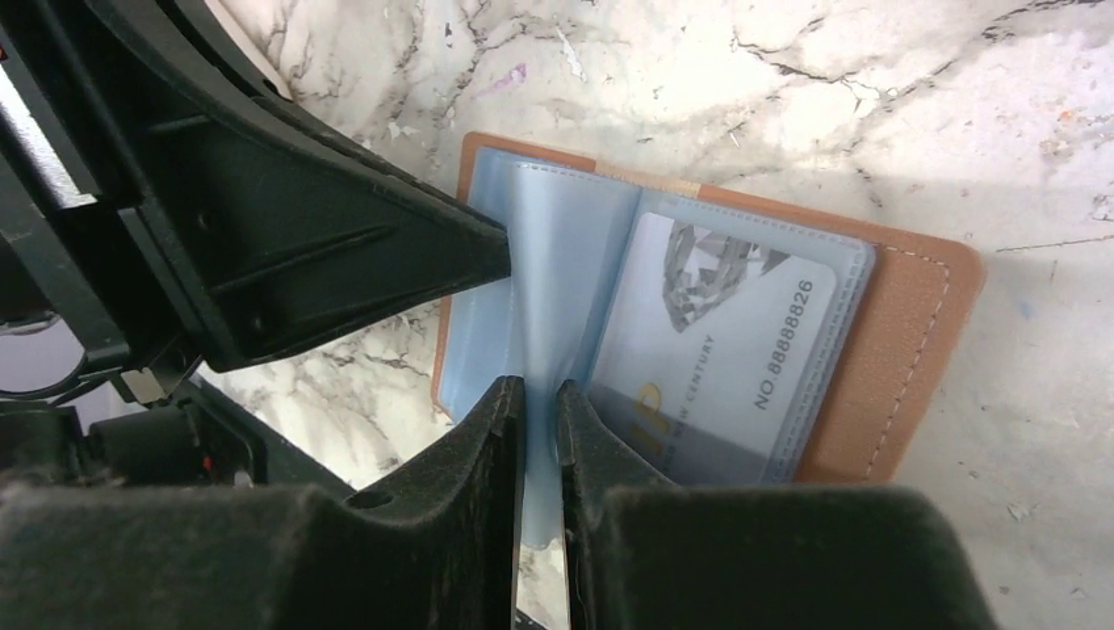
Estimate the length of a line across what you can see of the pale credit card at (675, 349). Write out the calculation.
Actual size: about 4.9 cm
Edges: (604, 329), (798, 385)
Size in pixels = sqrt((798 - 604)^2 + (385 - 329)^2) = 202 px
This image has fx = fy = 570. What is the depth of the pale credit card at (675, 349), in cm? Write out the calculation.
Distance from the camera = focal length * actual size / size in pixels = 570 * 4.9 / 202 = 13.8 cm
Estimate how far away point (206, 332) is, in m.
0.14
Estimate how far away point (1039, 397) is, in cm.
10.7
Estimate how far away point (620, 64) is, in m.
0.15
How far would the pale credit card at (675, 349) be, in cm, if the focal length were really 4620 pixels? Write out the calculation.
Distance from the camera = focal length * actual size / size in pixels = 4620 * 4.9 / 202 = 112.1 cm
